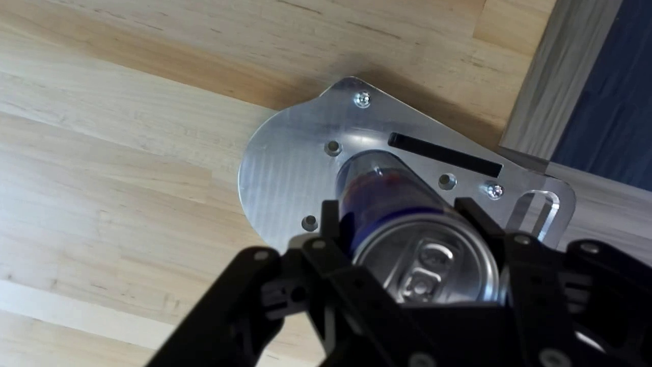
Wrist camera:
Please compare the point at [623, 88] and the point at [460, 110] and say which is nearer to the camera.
point at [460, 110]
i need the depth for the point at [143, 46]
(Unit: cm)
31.1
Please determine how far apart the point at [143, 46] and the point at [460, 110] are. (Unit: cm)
27.3
